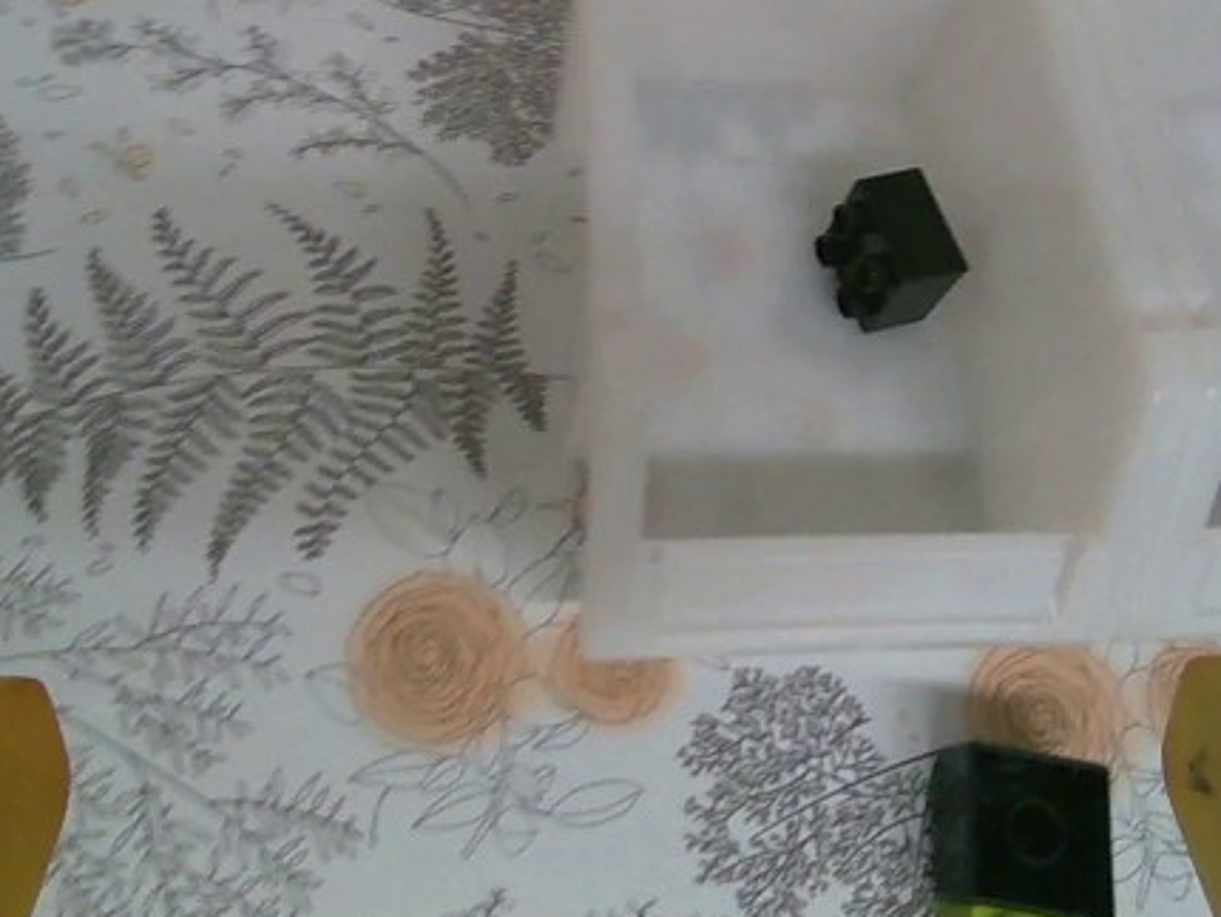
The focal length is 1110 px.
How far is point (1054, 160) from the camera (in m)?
0.254
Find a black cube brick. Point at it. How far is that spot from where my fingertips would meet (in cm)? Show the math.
Where the fingertips would meet: pixel (613, 724), depth ≈ 9.4 cm
Black cube brick: pixel (1020, 821), depth ≈ 23.4 cm
Ahead = object depth - fingertip depth = 23.4 - 9.4 = 14.0 cm
Right of the fingertips ≈ 9.0 cm
Down from the fingertips ≈ 7.3 cm
Straight-line distance = √(ahead² + right² + down²) = √(14.0² + 9.0² + 7.3²) = 18.2 cm
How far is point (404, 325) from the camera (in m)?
0.293
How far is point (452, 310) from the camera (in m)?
0.296
